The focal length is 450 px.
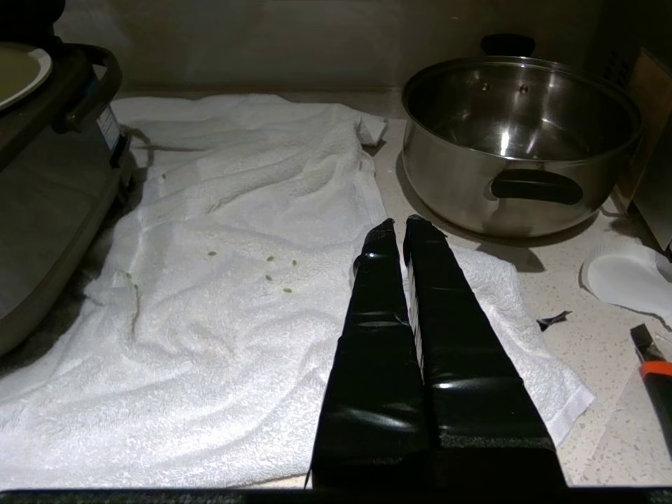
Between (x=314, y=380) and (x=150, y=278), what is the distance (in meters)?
0.203

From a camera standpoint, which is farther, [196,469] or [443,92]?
[443,92]

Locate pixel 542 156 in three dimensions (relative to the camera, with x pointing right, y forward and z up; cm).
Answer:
(25.8, 54.5, 12.0)

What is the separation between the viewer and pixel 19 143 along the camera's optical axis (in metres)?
0.356

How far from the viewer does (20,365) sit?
0.391 m

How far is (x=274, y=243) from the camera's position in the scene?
0.478 meters

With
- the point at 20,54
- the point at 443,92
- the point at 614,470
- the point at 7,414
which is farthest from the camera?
the point at 443,92

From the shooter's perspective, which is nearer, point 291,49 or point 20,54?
point 20,54

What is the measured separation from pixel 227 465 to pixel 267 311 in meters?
0.136

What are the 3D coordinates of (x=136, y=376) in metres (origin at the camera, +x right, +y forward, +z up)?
(-0.160, 0.373, -0.100)

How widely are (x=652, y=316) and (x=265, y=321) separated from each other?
366mm

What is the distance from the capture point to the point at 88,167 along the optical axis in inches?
17.81

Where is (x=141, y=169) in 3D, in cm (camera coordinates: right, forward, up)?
(-24.4, 58.4, 10.4)

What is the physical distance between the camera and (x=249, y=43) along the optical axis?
669mm

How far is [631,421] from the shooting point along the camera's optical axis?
0.339 metres

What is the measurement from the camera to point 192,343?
1.293ft

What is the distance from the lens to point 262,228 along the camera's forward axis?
0.499m

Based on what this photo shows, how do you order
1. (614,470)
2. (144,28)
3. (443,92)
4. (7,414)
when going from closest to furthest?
(614,470) < (7,414) < (443,92) < (144,28)

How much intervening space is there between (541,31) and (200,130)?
0.497 metres

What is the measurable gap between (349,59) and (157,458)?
0.572m

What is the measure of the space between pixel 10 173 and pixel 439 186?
1.200ft

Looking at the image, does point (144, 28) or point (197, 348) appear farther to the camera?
point (144, 28)

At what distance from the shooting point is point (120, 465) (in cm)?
32.5
